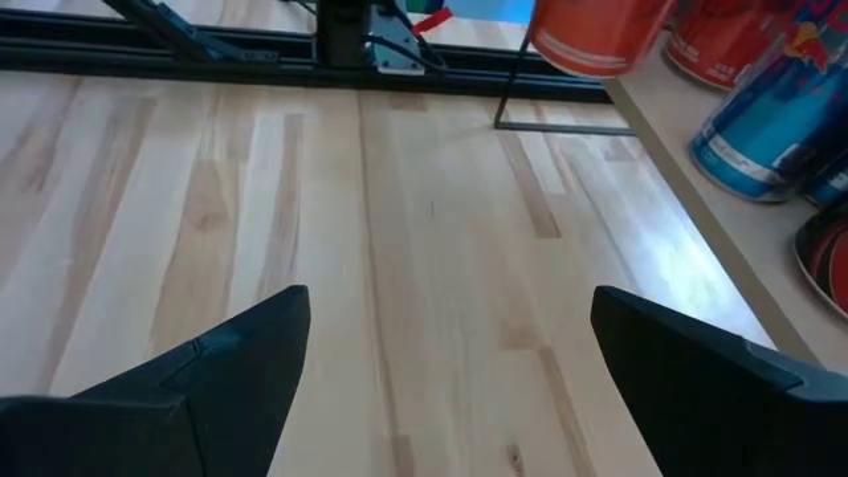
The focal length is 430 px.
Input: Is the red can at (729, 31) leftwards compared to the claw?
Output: no
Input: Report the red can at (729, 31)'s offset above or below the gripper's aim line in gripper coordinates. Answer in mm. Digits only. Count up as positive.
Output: 78
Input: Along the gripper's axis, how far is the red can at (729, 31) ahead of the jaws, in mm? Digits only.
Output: 176
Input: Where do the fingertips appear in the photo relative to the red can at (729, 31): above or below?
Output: below
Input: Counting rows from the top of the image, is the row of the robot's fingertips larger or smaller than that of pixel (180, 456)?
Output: smaller
